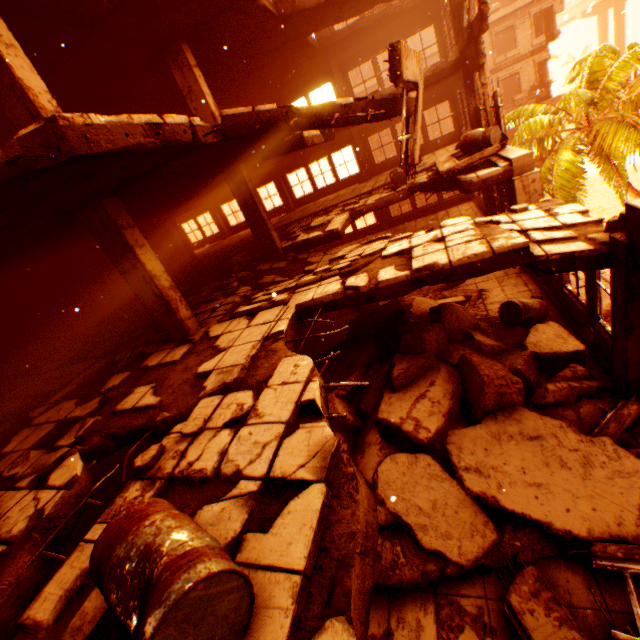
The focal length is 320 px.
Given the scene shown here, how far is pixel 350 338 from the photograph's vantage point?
7352 mm

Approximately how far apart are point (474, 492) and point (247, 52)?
44.0 feet

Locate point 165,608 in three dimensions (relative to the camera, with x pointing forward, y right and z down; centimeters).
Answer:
(141, -68, 127)

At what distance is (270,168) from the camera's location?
1770 centimetres

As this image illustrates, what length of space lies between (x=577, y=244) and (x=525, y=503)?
3424 millimetres

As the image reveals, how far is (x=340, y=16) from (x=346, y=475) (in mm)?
13561

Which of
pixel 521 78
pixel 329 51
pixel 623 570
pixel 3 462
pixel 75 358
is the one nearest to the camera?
pixel 623 570

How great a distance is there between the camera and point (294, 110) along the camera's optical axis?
485cm

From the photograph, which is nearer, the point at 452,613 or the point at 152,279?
the point at 452,613

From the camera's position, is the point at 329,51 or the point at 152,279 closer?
the point at 152,279

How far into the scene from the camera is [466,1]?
32.1 feet

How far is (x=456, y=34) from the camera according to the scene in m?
10.4

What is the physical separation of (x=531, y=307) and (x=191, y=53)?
10.4m

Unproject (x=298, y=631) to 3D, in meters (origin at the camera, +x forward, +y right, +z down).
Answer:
(1.64, -0.11, 1.60)

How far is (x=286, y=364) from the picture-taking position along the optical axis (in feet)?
12.9

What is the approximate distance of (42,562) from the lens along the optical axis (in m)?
3.08

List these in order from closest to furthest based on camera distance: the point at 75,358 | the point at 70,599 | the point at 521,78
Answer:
the point at 70,599, the point at 75,358, the point at 521,78

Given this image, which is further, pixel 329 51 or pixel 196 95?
pixel 329 51

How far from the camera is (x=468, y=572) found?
12.5 feet

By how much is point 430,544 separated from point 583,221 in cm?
517

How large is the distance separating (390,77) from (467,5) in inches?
314

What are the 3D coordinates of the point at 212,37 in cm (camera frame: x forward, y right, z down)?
(852, -286, -752)

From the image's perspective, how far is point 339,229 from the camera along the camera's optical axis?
983 centimetres
